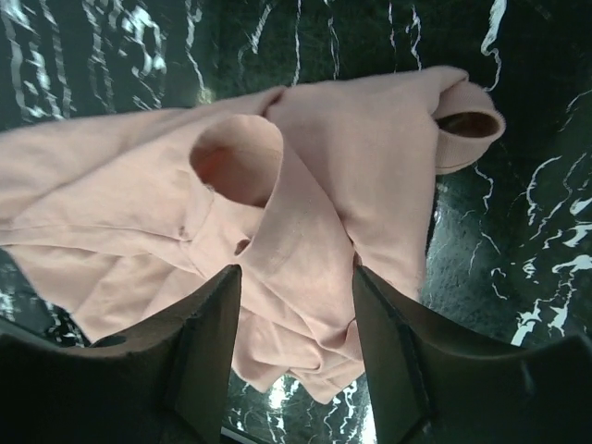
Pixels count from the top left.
* **pixel <287, 191> z distance from camera:** 16.6 centimetres
* **range to pixel <65, 182>:** 31.8 centimetres
* **camera range to pixel <399, 156>:** 16.6 centimetres
* **pixel <117, 340> z-depth:** 7.5 centimetres
